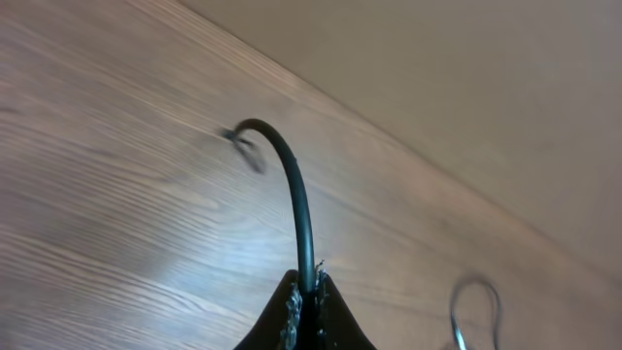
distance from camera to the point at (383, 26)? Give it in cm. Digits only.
41
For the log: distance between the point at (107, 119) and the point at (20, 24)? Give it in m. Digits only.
0.15
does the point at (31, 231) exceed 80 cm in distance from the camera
No.
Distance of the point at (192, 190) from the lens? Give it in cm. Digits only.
44
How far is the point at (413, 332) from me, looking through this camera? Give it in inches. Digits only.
22
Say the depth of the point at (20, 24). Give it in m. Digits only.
0.39
